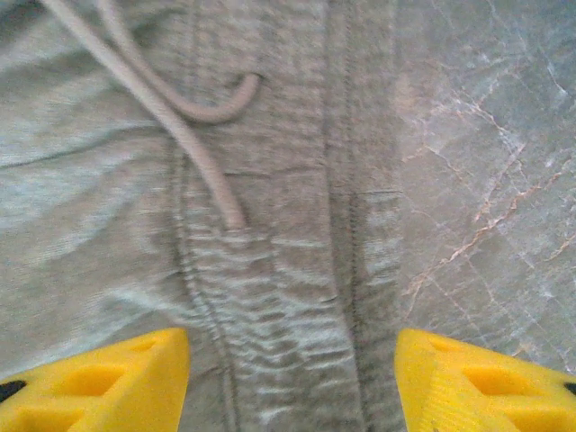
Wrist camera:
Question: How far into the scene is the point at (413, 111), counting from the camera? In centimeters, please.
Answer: 13.6 cm

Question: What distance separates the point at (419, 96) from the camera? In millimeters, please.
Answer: 135 mm

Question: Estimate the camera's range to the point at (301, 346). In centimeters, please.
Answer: 13.3 cm

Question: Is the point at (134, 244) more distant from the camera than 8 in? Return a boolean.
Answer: false

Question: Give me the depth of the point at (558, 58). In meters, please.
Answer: 0.135 m

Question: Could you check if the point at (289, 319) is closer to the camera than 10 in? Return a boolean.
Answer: true

